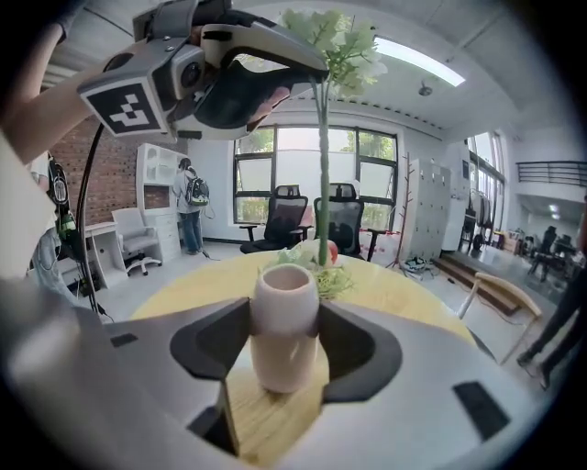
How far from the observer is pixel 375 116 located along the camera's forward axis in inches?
74.37

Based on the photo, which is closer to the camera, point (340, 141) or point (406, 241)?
point (406, 241)

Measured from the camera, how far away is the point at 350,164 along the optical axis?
8.288ft

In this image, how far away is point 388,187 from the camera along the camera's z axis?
2582 mm

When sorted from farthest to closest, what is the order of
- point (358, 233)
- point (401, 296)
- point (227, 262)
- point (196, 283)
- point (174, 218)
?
point (174, 218) → point (358, 233) → point (227, 262) → point (196, 283) → point (401, 296)

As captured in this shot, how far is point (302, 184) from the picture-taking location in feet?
8.937

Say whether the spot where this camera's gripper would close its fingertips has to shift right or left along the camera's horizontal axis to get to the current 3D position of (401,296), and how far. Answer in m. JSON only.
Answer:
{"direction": "right", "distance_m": 0.253}

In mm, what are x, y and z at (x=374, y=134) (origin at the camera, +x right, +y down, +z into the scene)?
(1850, -2127, 2305)

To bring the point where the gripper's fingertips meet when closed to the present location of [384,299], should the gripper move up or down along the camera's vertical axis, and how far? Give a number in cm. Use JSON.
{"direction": "down", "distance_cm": 8.2}

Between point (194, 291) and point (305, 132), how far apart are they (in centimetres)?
320.2

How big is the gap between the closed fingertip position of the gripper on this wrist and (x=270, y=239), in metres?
1.571

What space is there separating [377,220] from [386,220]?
233 millimetres

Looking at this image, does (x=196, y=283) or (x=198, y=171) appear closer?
(x=196, y=283)

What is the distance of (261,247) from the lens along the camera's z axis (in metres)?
1.367

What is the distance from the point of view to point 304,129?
8.135 ft

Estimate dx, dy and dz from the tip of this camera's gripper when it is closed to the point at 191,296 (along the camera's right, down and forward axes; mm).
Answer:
(-193, 75, 132)

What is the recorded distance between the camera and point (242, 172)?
2.844 meters

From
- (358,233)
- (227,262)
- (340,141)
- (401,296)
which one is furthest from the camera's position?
(340,141)

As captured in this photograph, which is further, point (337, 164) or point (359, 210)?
point (337, 164)

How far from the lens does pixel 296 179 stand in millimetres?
2715

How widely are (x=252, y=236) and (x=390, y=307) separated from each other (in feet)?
4.904

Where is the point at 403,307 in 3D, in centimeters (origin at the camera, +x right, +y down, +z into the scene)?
(22.2, 14.3, 20.4)

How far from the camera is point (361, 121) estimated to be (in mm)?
2065

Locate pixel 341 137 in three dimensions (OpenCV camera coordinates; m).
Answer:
(1.106, -1.999, 2.423)

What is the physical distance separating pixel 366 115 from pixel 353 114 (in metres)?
0.247

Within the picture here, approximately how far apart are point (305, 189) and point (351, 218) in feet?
5.344

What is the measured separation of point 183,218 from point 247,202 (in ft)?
4.448
